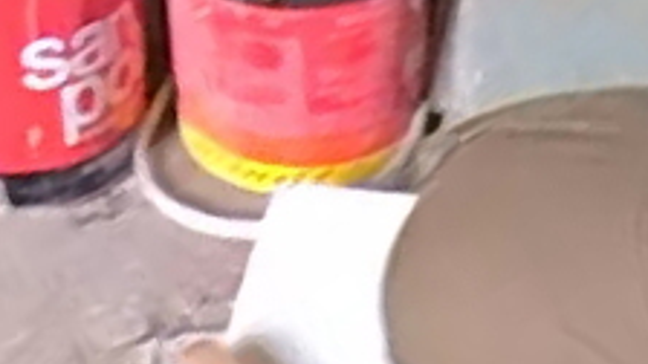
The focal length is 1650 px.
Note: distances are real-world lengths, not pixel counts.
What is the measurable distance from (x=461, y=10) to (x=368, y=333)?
8.72 inches

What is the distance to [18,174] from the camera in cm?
93.4

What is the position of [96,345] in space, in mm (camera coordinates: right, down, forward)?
(-118, 85, 862)

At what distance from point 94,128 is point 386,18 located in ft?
0.584

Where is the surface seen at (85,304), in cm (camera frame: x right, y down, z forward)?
(-12.9, 6.6, 88.9)

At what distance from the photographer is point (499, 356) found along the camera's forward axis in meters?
0.517

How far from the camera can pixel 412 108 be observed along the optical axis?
3.178 ft

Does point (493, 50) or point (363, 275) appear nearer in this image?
point (363, 275)

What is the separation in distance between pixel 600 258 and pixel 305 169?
0.467 meters

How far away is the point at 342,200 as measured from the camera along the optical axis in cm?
89.5

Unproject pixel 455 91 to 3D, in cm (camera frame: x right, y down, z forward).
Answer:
(7.5, -5.2, 94.7)

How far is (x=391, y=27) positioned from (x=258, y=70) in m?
0.079

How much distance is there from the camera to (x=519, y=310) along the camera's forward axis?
0.515m

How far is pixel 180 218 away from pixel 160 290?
5.6 cm

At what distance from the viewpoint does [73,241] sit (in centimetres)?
94.0

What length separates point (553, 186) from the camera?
50.7cm

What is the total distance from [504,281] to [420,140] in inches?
18.08

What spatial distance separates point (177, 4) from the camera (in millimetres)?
912

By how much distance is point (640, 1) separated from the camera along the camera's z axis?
0.942 metres
